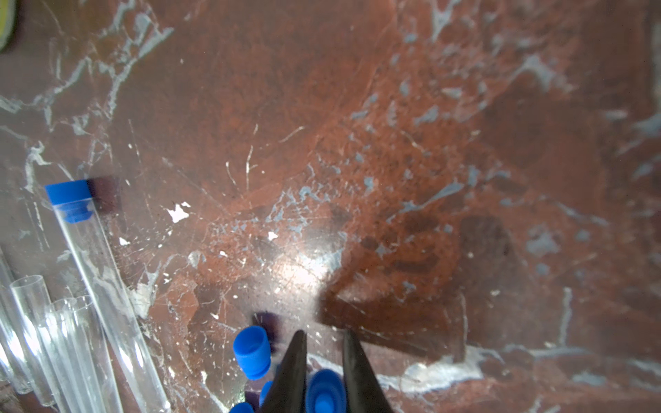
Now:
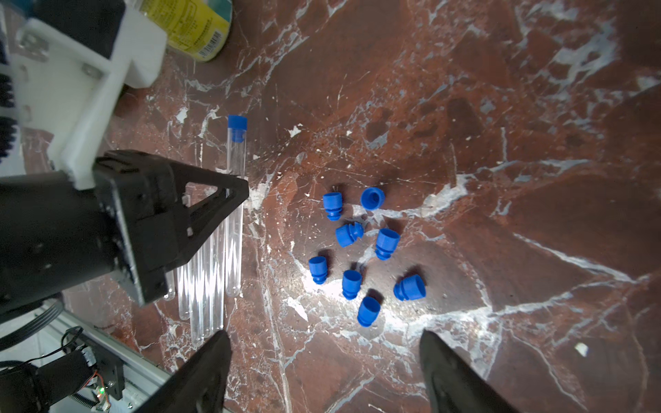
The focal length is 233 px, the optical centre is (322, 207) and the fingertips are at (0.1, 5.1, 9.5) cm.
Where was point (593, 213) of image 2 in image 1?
out of view
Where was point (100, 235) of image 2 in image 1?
out of view
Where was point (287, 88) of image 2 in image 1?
[151, 133]
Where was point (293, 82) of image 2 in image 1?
[159, 123]
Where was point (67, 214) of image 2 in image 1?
out of view
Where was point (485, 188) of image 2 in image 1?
[516, 377]
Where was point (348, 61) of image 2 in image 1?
[259, 99]
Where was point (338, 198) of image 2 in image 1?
[261, 351]
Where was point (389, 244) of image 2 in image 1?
out of view
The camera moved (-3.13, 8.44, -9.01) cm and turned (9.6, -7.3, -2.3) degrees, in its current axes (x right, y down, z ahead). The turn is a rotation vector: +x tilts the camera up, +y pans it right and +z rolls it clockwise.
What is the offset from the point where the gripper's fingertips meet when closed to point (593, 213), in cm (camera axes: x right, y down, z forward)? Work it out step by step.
Match in image 1: out of view, so can't triangulate
Depth by eye ~ 13.3 cm
Right of the camera = (x - centre x) * depth / focal length = (593 - 322) * 13.3 / 233 = 15.5 cm
Down from the camera = (y - centre y) * depth / focal length = (213 - 207) * 13.3 / 233 = 0.3 cm
Offset = (right, down, depth) - fingertips = (15.5, 0.3, 13.3) - (0.1, 5.1, 9.5) = (15.4, -4.8, 3.8) cm
Is that point where the fingertips would close? no
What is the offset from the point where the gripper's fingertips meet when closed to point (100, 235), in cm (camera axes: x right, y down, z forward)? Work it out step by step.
Match in image 1: out of view, so can't triangulate
Depth by eye ~ 11.7 cm
Right of the camera = (x - centre x) * depth / focal length = (100 - 322) * 11.7 / 233 = -11.1 cm
Down from the camera = (y - centre y) * depth / focal length = (235 - 207) * 11.7 / 233 = 1.4 cm
Offset = (right, down, depth) - fingertips = (-11.1, 1.4, 11.7) - (0.1, 5.1, 9.5) = (-11.2, -3.7, 2.2) cm
Is that point where the fingertips would close? no
